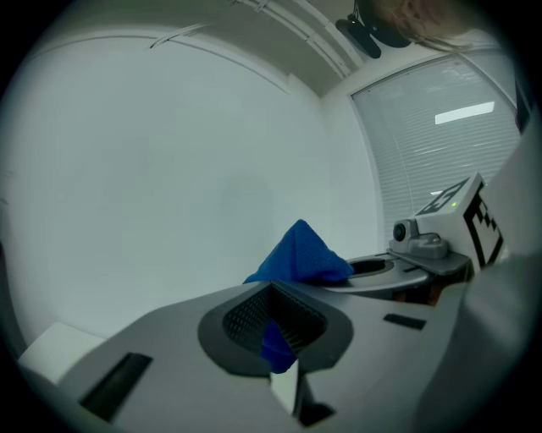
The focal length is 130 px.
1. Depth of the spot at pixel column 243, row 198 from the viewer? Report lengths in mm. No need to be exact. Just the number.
433
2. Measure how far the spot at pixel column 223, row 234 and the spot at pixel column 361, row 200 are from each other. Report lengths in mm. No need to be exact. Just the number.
692
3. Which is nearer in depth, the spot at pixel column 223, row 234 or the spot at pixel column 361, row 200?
spot at pixel column 223, row 234
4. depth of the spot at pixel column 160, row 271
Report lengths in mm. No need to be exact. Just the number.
265
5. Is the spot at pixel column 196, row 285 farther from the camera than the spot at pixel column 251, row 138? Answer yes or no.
no
